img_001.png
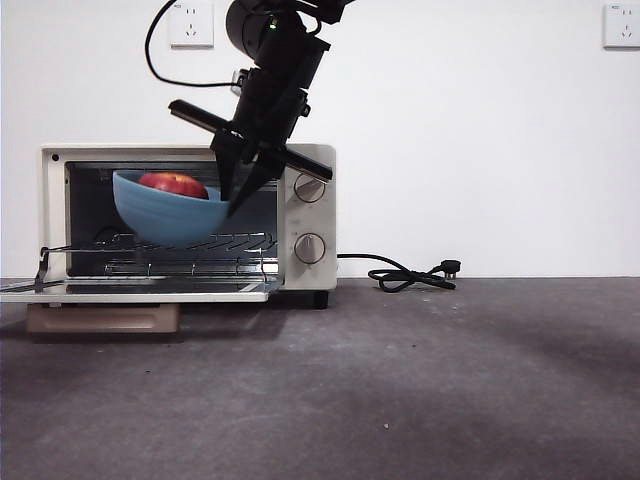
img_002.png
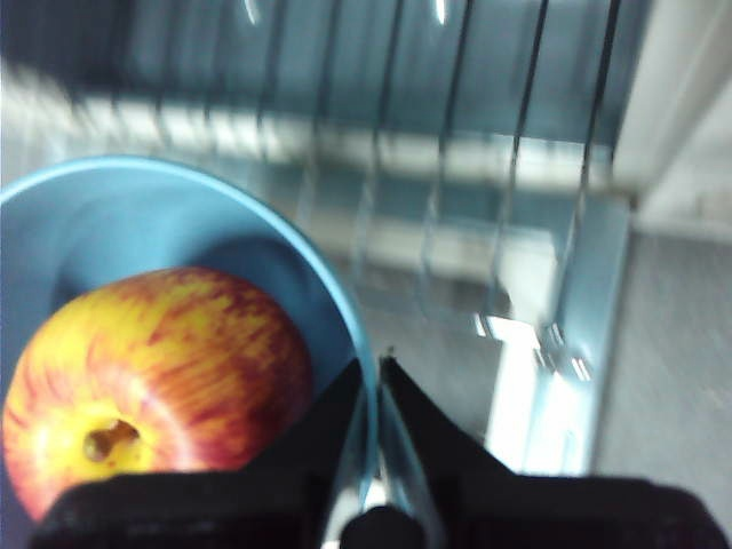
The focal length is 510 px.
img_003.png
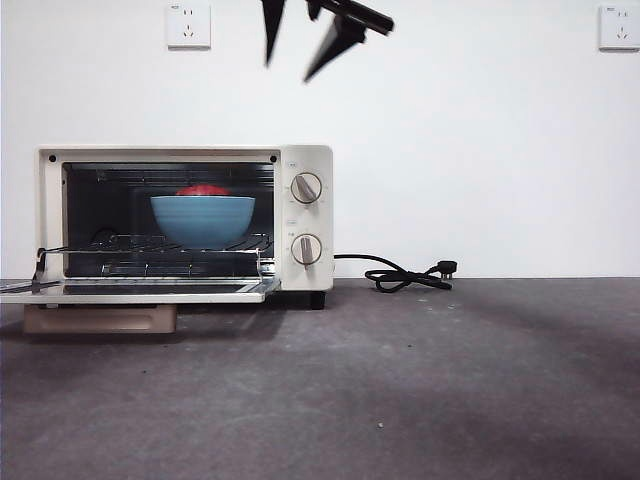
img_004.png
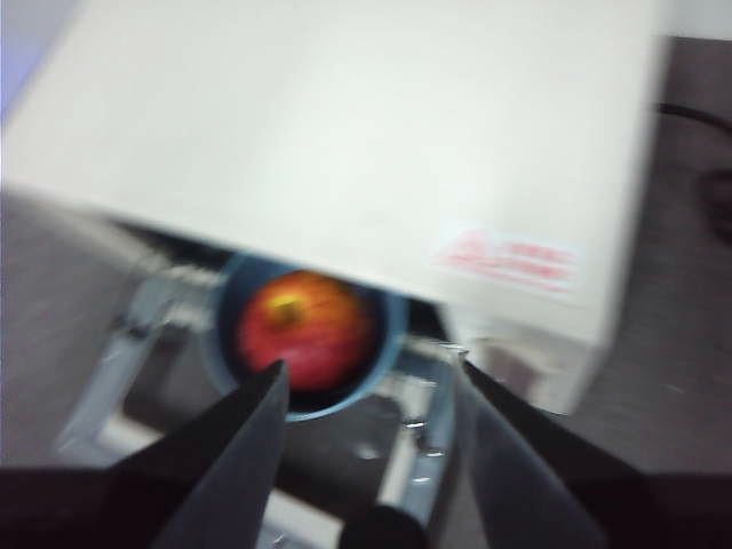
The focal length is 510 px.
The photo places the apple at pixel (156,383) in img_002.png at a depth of 11.2 centimetres.
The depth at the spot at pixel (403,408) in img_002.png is 10.1 centimetres.
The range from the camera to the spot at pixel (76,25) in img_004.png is 33.5 centimetres.
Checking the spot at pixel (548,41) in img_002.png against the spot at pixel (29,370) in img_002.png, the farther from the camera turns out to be the spot at pixel (548,41) in img_002.png.
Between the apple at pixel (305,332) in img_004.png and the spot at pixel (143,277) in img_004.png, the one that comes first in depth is the apple at pixel (305,332) in img_004.png.
